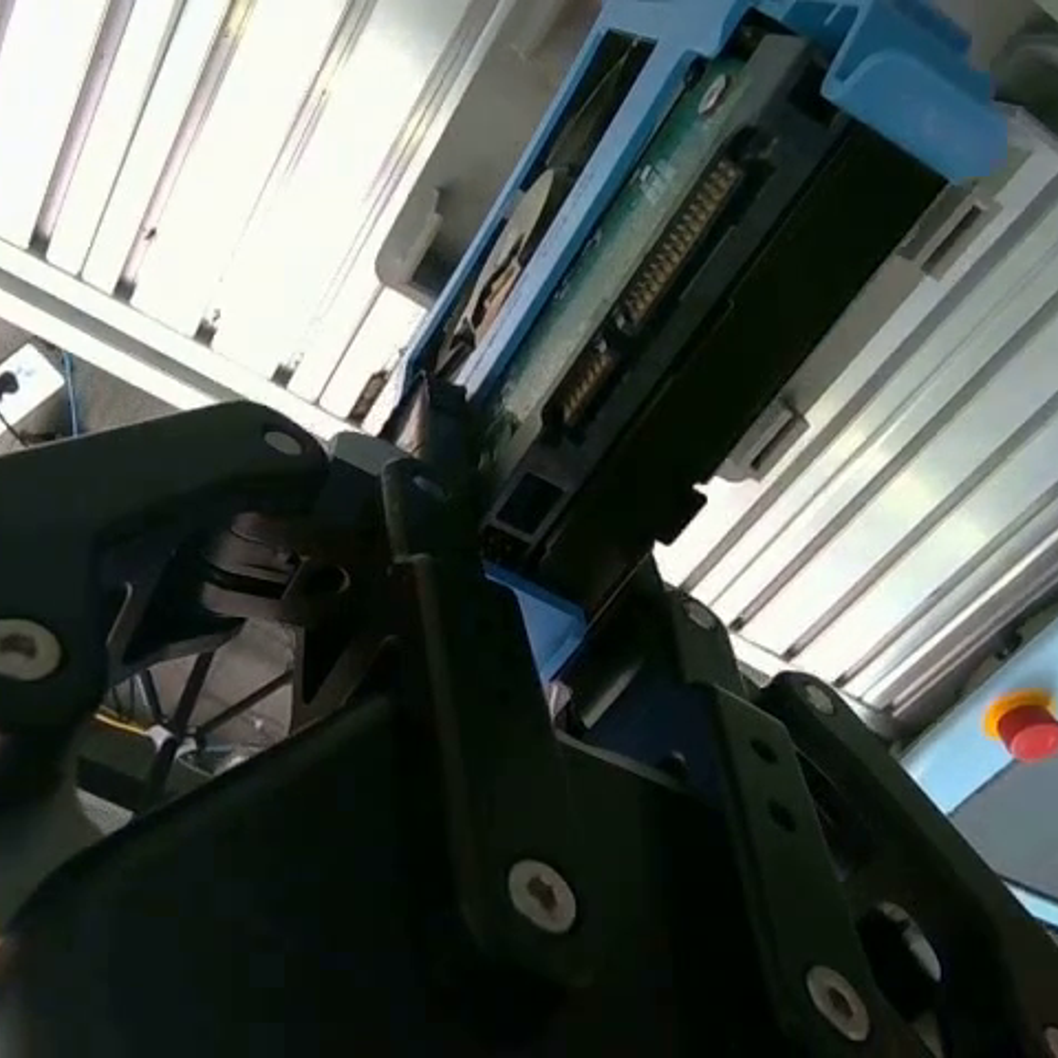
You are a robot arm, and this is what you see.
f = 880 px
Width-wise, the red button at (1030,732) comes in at 3.0 cm.
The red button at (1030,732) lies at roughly 44.7 cm from the camera.
